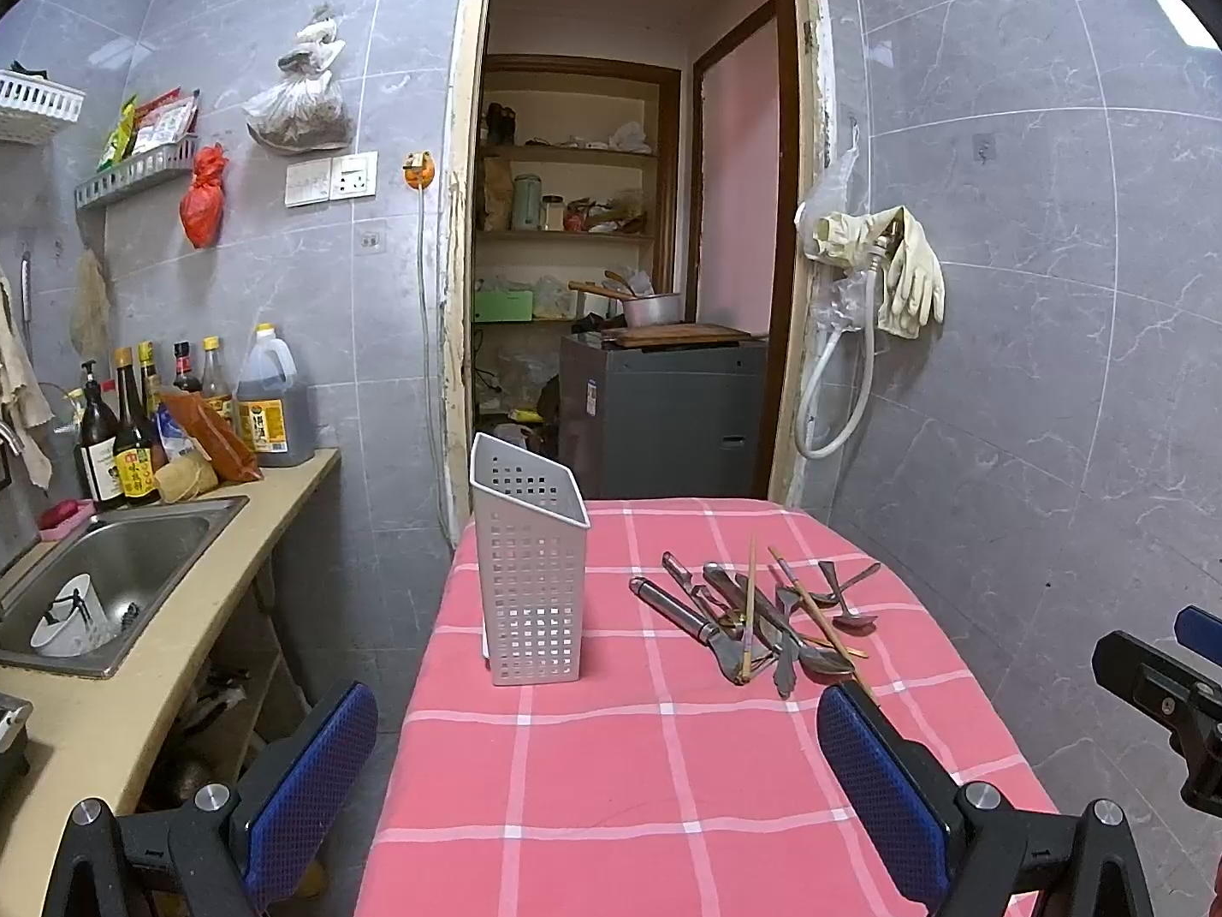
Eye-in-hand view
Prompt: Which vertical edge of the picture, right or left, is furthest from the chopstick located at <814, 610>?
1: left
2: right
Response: 1

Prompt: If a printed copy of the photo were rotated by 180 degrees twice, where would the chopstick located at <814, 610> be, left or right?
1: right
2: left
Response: 1

